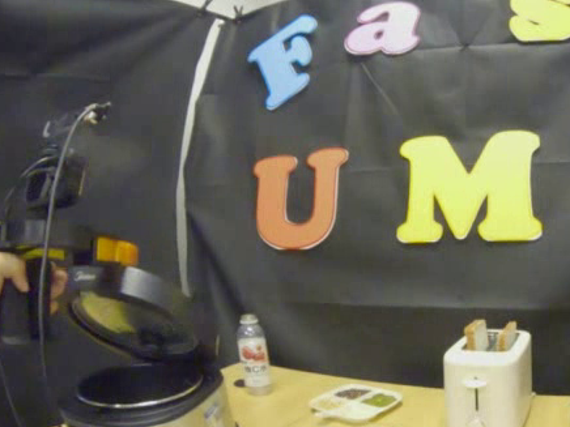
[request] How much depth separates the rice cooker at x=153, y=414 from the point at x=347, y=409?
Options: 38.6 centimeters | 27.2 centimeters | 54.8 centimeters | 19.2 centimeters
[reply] 27.2 centimeters
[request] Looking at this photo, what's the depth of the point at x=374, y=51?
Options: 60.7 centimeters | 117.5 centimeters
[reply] 117.5 centimeters
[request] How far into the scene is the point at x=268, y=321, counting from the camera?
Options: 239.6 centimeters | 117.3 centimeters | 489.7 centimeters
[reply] 117.3 centimeters
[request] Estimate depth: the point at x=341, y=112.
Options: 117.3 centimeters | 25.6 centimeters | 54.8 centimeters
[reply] 117.3 centimeters
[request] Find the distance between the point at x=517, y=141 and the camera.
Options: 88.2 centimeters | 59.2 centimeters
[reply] 88.2 centimeters
